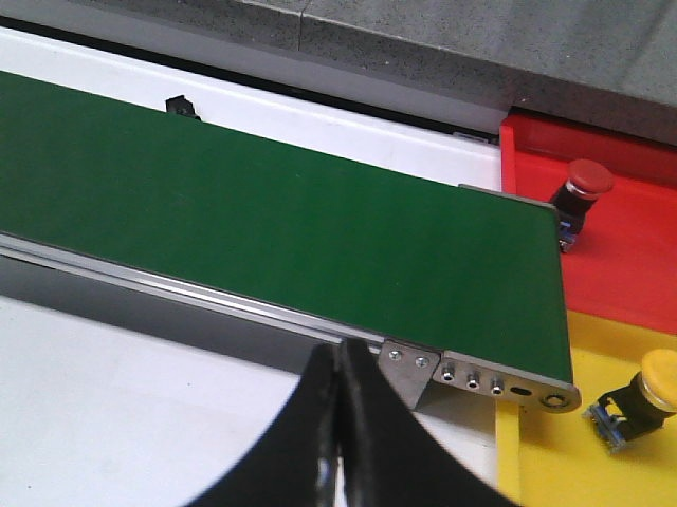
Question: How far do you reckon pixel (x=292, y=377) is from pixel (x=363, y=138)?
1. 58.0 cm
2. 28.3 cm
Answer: 2. 28.3 cm

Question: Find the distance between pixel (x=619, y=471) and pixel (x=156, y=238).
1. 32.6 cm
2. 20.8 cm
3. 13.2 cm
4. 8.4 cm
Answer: 1. 32.6 cm

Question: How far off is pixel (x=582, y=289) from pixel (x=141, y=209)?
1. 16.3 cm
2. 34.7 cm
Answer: 2. 34.7 cm

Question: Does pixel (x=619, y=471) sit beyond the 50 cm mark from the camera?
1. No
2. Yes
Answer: 1. No

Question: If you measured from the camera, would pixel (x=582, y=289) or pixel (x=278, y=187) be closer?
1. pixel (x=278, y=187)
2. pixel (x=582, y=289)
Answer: 1. pixel (x=278, y=187)

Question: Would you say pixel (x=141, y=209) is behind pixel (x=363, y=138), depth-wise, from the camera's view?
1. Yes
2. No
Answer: 2. No

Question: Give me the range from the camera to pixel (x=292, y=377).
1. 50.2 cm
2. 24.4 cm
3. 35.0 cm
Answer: 3. 35.0 cm

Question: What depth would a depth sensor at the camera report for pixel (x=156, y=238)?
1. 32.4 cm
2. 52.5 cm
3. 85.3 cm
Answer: 1. 32.4 cm

